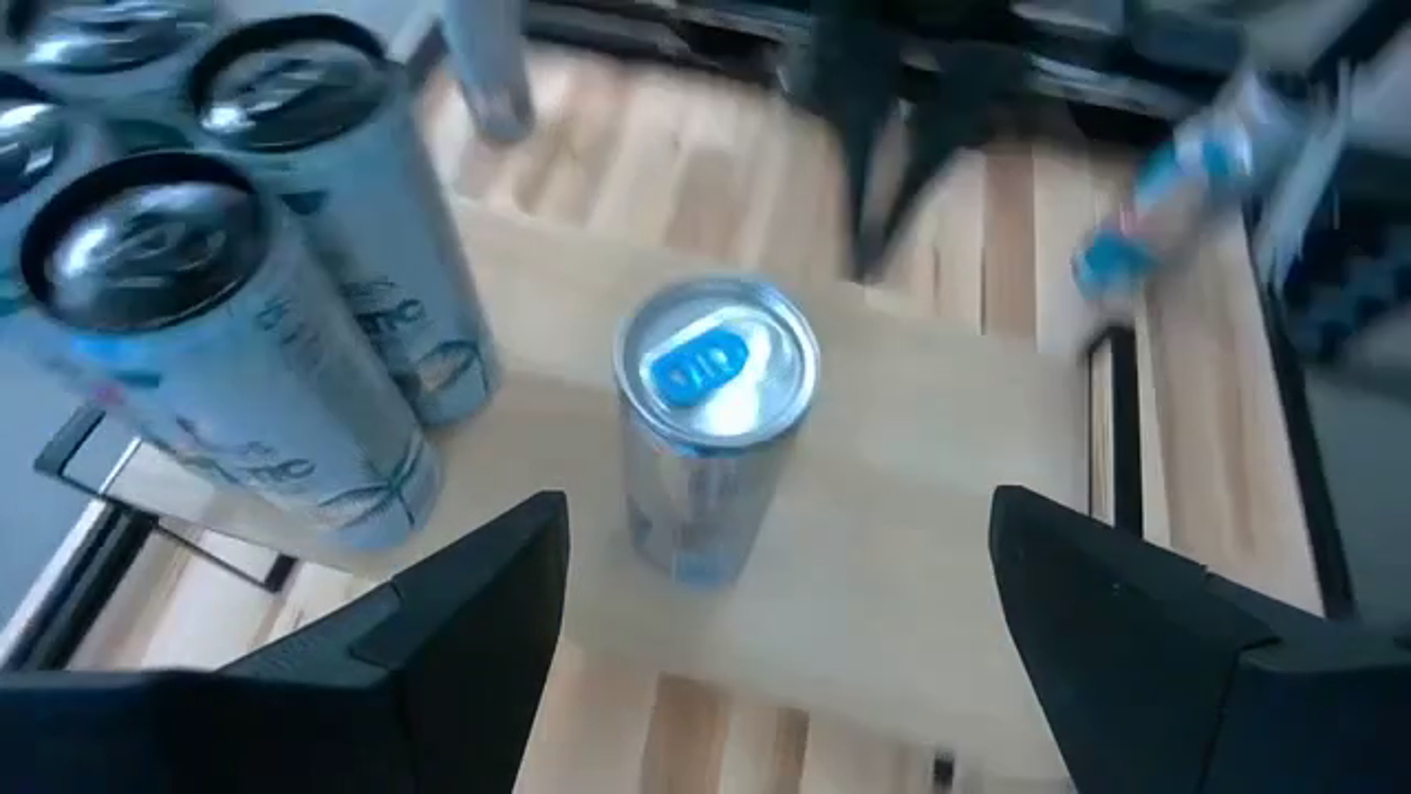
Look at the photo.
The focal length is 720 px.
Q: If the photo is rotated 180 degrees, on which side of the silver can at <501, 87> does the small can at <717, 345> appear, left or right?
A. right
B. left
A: B. left
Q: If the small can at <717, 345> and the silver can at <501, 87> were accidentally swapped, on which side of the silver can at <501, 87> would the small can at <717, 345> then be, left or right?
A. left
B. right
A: A. left
